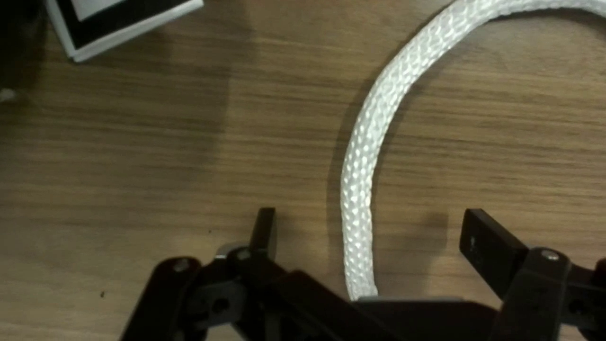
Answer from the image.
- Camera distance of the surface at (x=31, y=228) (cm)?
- about 16.3cm
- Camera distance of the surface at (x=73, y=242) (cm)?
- about 16.6cm
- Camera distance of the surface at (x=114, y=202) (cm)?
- about 16.3cm
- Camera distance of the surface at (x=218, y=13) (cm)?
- about 14.6cm
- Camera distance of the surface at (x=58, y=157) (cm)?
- about 15.6cm
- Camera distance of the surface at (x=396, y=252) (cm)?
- about 17.6cm
